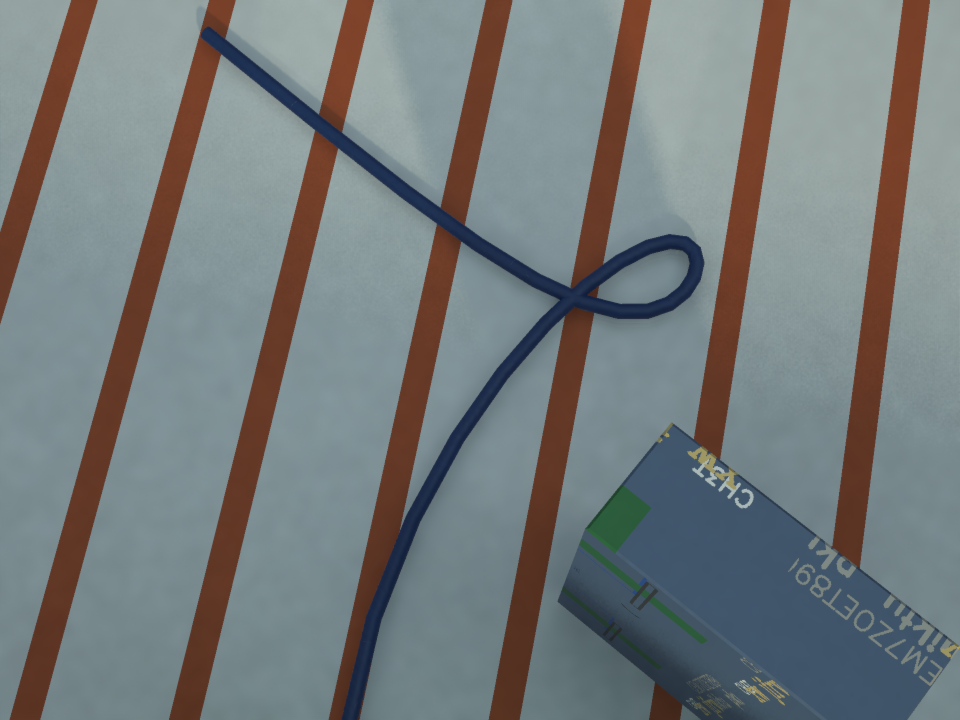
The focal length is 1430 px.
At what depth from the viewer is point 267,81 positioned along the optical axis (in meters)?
0.61

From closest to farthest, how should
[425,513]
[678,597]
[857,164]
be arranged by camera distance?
[678,597], [425,513], [857,164]

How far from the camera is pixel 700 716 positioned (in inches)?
21.11

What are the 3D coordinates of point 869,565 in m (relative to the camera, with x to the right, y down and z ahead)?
(0.152, 0.080, 0.559)

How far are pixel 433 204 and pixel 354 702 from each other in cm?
20.4

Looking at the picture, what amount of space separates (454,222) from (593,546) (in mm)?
227

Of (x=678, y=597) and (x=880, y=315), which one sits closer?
(x=678, y=597)

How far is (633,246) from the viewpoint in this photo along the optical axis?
0.59m

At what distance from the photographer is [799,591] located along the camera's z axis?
1.245ft

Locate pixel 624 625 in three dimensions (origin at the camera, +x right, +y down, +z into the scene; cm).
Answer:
(4.9, 8.9, 48.1)

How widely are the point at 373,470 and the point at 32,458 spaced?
13.7 centimetres

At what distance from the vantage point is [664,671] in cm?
50.5

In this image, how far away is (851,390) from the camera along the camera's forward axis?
578 mm

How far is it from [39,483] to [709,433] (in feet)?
0.88

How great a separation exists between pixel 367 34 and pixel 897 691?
37.5 centimetres

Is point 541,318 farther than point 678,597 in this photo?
Yes

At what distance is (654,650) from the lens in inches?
18.89

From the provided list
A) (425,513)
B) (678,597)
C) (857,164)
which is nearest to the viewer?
(678,597)

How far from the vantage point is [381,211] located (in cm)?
60.2

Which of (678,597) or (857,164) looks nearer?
(678,597)

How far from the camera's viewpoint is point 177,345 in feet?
1.92

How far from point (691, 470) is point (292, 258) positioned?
10.17 inches

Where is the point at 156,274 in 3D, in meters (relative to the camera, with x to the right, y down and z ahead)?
(-0.135, -0.036, 0.595)
